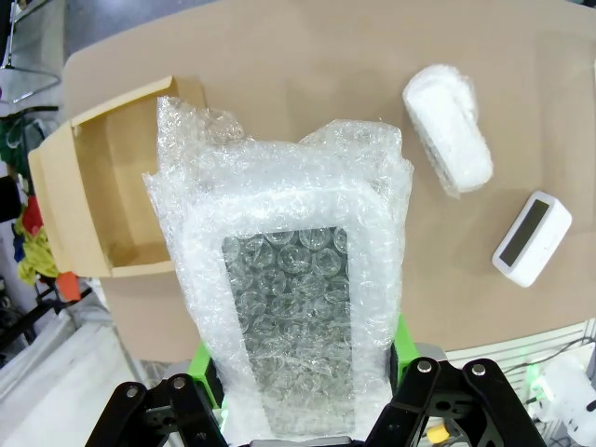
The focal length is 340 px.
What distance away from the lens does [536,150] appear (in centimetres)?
42.1

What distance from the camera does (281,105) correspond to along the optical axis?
1.467 ft

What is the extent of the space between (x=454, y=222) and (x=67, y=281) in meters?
1.710

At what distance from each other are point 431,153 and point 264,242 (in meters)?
0.383

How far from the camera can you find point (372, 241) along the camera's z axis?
0.098m

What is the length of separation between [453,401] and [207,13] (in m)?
0.528

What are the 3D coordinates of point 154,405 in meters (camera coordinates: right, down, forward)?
(-0.046, 0.056, 0.090)

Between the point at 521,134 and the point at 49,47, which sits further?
the point at 49,47

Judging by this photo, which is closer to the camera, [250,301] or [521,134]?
[250,301]

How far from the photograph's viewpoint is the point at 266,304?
107 millimetres

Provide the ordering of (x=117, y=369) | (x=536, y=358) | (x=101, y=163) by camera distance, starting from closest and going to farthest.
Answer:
(x=101, y=163) → (x=536, y=358) → (x=117, y=369)

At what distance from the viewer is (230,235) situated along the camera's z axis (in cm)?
9.8

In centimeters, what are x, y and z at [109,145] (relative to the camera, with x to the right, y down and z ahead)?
(-31.1, -13.6, 48.0)

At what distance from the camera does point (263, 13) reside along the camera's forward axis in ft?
1.344

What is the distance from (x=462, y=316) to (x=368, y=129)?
50.0 cm

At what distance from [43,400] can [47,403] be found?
28mm

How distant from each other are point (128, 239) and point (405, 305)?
1.519ft

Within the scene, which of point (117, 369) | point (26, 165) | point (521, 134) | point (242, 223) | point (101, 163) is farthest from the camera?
point (117, 369)

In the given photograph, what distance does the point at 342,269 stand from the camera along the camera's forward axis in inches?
4.02

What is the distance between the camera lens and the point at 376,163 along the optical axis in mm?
105

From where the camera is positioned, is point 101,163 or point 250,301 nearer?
point 250,301

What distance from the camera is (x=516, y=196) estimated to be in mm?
446

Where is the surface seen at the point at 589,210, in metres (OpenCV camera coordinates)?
(0.501, -0.032, 0.433)
